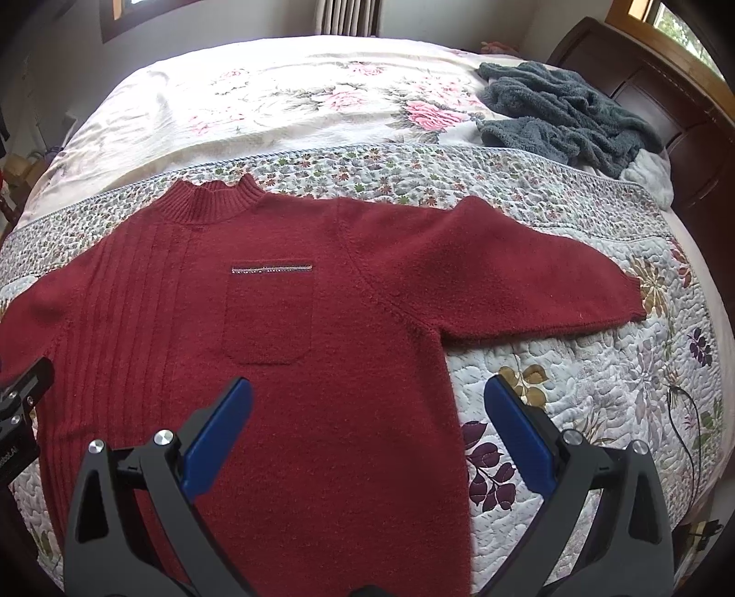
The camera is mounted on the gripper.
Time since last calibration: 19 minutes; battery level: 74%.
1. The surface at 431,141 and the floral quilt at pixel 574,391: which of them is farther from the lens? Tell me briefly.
The surface at 431,141, I'd say.
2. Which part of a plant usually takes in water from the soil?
The roots usually take in water from the soil.
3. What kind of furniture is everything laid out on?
A bed with floral bedding
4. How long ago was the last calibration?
The last calibration was 19 minutes ago.
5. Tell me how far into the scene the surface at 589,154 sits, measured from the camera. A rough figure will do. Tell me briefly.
About 43 centimeters.
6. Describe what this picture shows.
A dark red knit sweater is spread out on a bed with floral bedding, with a crumpled grey fleecy cloth near the headboard and dark gripper jaws with blue pads in the foreground.
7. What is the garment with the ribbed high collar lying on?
It is lying on a white quilt with a floral and leaf pattern.
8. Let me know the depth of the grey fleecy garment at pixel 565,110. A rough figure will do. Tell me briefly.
Around 47 centimeters.
